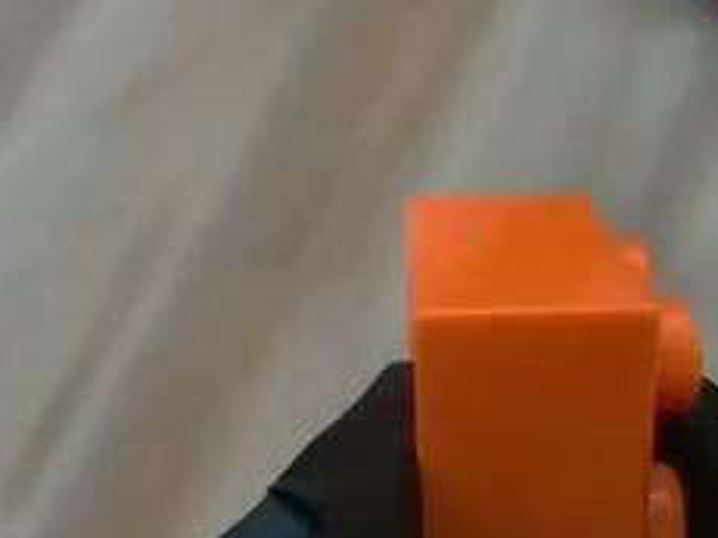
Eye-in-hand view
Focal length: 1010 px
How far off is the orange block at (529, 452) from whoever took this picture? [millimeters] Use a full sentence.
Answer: In camera coordinates, the orange block at (529, 452) has a depth of 82 mm.
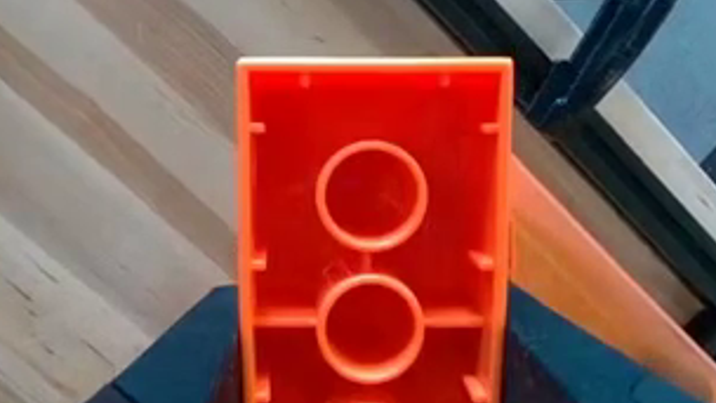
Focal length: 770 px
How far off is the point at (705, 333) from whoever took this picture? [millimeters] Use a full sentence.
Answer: In camera coordinates, the point at (705, 333) has a depth of 387 mm.
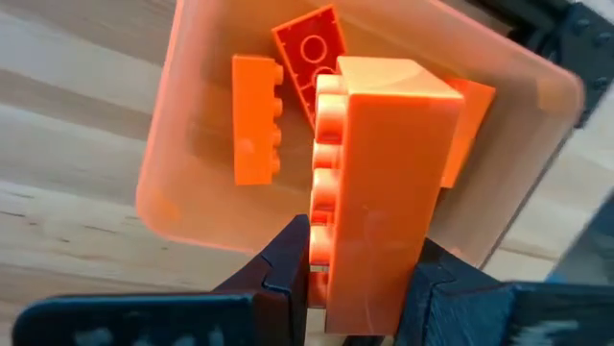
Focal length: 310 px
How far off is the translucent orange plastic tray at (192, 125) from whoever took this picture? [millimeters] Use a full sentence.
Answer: In camera coordinates, the translucent orange plastic tray at (192, 125) has a depth of 181 mm.
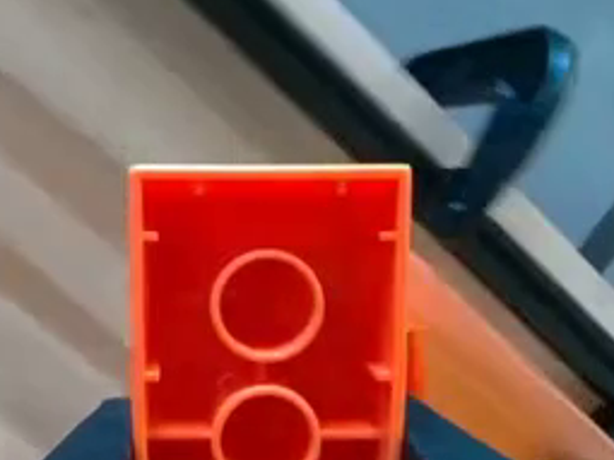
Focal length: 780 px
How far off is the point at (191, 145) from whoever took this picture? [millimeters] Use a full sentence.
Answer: In camera coordinates, the point at (191, 145) has a depth of 333 mm.
